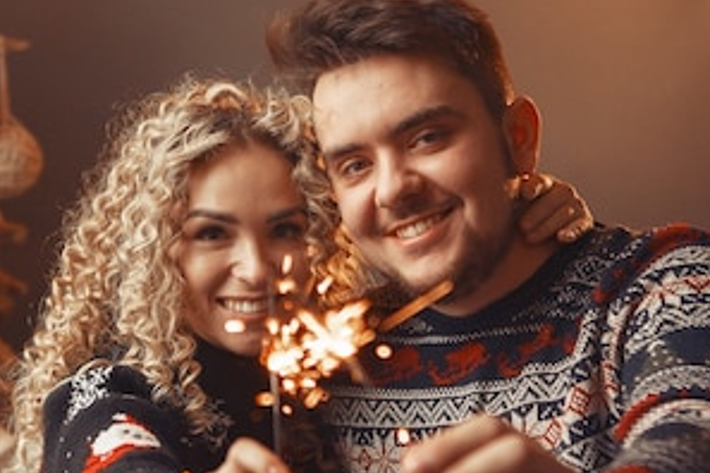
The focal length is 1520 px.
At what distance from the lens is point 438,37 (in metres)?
1.54

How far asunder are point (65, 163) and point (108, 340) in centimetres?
177

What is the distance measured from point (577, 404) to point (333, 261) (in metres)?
0.34

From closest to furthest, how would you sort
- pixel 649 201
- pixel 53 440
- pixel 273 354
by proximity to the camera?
pixel 273 354, pixel 53 440, pixel 649 201

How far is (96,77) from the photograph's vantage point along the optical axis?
134 inches

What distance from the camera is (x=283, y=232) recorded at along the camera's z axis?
1637 millimetres

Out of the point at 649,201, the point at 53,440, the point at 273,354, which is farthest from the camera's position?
the point at 649,201

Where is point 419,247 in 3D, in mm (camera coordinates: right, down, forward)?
(63, 11, 1511)

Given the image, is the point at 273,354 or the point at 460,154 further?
the point at 460,154

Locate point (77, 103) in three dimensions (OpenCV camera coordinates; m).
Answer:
(-0.63, -0.30, 3.41)

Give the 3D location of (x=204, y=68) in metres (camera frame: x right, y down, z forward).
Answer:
(-0.34, -0.38, 3.44)

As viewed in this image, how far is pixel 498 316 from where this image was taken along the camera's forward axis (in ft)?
5.01

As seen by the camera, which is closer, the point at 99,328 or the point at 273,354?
the point at 273,354

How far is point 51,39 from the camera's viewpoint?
3405mm

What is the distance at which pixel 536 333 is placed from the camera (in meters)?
1.50

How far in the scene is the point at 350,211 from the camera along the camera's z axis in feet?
5.03

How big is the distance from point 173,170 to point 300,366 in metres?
0.26

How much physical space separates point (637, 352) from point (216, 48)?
2232 mm

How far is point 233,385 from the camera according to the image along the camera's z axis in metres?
1.60

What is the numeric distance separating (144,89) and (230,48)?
216 millimetres

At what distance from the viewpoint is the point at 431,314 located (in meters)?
1.56

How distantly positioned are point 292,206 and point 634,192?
1908 mm

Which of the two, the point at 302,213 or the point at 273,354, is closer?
the point at 273,354
